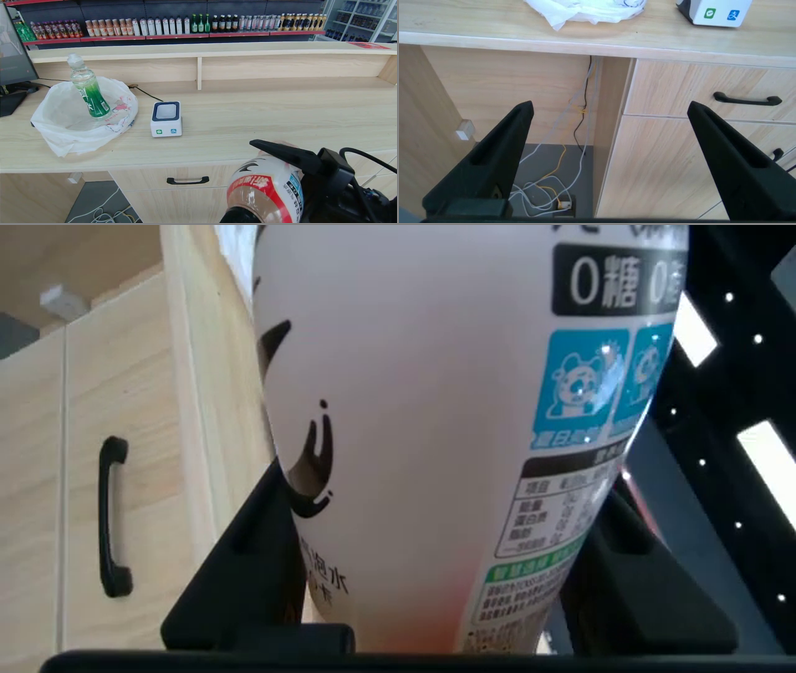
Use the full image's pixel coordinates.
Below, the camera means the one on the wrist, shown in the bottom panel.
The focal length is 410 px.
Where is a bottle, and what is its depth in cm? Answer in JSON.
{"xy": [423, 412], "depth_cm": 5.5}
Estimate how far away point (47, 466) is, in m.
0.388
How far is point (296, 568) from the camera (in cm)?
8.6
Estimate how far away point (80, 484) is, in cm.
36.3
